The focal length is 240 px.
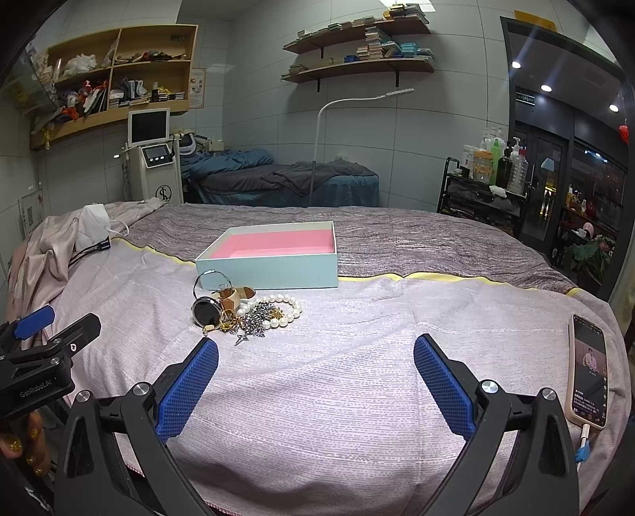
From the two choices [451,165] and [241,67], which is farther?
[241,67]

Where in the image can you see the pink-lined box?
(274, 254)

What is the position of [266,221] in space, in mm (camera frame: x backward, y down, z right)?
(-615, -119, -131)

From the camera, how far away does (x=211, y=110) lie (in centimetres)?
239.0

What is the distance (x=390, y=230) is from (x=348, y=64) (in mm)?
1403

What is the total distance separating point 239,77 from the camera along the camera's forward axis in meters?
2.105

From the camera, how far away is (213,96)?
91.19 inches

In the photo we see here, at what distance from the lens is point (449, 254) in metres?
0.406

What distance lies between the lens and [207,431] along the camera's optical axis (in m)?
0.144

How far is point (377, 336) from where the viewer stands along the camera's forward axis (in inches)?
8.84

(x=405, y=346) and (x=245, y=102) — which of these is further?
(x=245, y=102)

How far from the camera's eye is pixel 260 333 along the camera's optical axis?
0.245 m

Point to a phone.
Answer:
(589, 377)

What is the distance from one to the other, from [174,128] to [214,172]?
50.71 inches

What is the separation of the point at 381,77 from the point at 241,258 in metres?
1.655

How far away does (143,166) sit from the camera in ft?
4.001

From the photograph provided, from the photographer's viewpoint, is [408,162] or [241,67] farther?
[241,67]

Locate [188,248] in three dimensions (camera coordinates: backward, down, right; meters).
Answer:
(-0.461, -0.041, -0.270)

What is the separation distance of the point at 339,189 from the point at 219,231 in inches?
29.03
